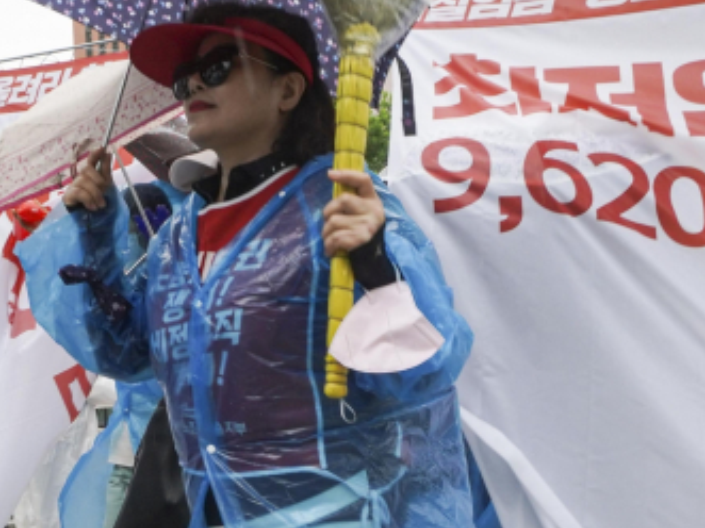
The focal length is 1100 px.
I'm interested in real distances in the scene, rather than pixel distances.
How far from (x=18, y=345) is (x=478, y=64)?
1947 millimetres

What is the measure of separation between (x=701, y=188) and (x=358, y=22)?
143 cm

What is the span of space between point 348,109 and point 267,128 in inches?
14.9

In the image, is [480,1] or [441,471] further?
[480,1]

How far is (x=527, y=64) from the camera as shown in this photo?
3341 millimetres

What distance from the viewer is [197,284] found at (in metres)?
2.11

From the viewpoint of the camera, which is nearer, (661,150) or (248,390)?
(248,390)

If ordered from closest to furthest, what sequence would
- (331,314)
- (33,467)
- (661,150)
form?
(331,314), (661,150), (33,467)

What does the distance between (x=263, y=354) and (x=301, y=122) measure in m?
0.51

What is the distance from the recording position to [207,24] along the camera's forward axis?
220cm

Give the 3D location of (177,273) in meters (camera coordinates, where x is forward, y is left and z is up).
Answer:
(2.19, 0.33, -0.02)

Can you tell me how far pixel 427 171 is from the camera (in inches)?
133

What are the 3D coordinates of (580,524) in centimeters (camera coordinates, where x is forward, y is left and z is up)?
(304, -63, -73)

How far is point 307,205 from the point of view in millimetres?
2056

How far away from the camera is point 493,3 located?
11.4 ft

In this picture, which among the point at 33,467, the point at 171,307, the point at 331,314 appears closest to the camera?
the point at 331,314

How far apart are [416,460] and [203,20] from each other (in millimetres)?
972

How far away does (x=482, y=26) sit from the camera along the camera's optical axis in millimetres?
3459

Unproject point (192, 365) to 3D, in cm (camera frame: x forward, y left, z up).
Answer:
(206, 28, -18)

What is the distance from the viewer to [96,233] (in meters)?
2.52

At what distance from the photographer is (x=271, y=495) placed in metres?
1.94

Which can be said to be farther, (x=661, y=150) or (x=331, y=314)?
(x=661, y=150)

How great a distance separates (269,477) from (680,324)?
1.47 m
